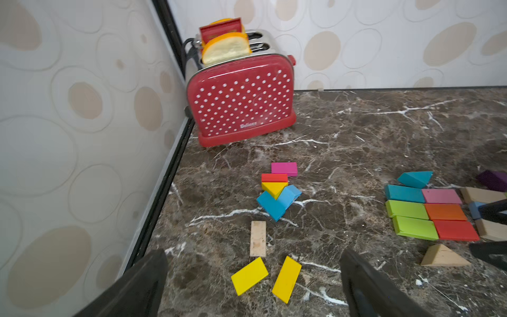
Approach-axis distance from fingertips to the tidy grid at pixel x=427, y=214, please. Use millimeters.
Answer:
Approximately 190mm
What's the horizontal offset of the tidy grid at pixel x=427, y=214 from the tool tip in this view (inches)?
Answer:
13.1in right
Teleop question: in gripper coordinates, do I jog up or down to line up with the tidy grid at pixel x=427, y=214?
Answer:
Down
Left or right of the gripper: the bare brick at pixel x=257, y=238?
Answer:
Right
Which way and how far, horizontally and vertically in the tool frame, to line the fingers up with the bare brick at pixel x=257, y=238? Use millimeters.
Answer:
13mm right / 195mm down
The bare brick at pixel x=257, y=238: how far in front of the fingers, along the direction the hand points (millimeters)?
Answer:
Approximately 176mm
